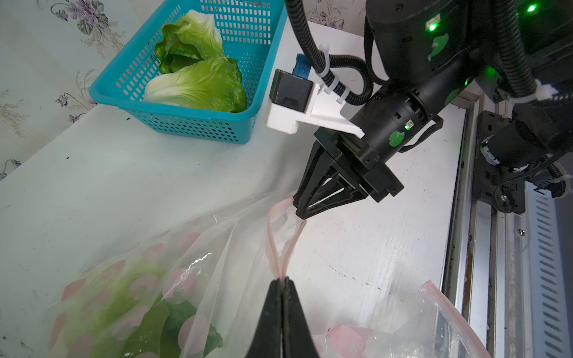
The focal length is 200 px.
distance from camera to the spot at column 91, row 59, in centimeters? 42.8
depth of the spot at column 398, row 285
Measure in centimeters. 27.5
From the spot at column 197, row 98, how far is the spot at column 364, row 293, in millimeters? 374
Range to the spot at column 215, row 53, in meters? 0.402
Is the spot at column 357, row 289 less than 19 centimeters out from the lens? no
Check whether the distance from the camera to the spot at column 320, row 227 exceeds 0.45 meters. no
